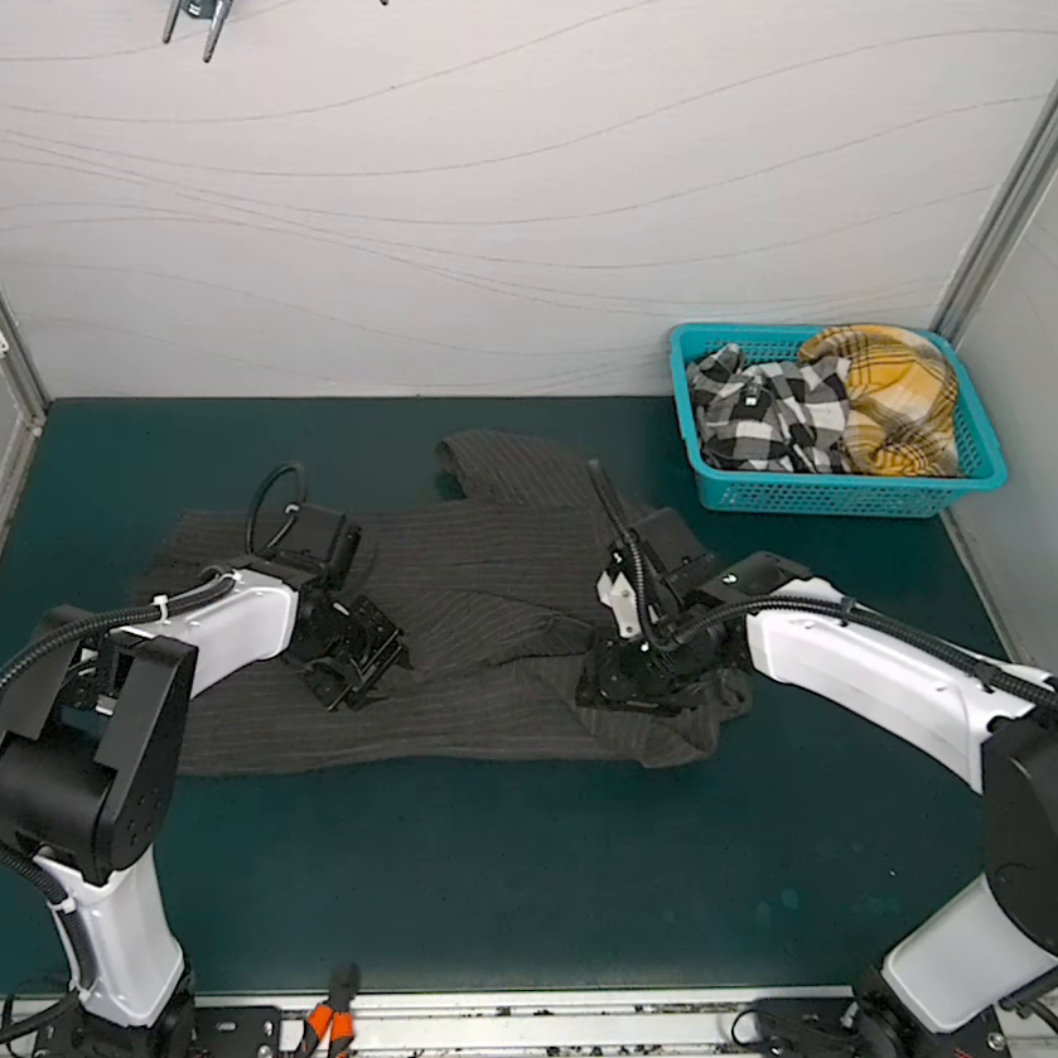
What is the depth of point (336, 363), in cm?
122.2
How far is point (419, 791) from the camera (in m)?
0.899
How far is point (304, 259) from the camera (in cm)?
110.5
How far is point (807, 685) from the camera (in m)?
0.614
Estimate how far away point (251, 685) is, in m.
0.975
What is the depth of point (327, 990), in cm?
78.7
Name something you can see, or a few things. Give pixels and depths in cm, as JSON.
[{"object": "orange black pliers", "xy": [333, 1014], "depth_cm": 76.0}]
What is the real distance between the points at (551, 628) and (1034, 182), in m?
0.722
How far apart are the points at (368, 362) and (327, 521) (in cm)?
45.8
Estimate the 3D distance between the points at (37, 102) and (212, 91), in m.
0.184
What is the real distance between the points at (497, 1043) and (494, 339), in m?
0.782
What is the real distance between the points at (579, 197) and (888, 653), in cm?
66.2
